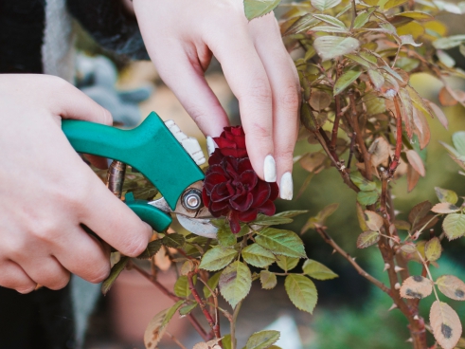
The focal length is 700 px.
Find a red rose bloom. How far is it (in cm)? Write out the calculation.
Pixel: (236, 183)
Endpoints: (224, 129), (247, 222)
Span in the image = sqrt((247 - 224)^2 + (222 - 129)^2) = 96 px
Real span: about 5.9 cm
Depth = focal length * real span / span in the image = 700 * 5.9 / 96 = 43.0 cm
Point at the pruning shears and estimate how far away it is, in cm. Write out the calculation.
Pixel: (152, 163)
Endpoints: (65, 119), (217, 229)
Span in the image = sqrt((217 - 65)^2 + (229 - 119)^2) = 188 px
Real span: about 11.9 cm
Depth = focal length * real span / span in the image = 700 * 11.9 / 188 = 44.3 cm
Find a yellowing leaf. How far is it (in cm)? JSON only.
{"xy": [445, 325], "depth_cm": 41.2}
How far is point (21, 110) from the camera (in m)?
0.401
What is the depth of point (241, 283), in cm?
39.8
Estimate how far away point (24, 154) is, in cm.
39.4
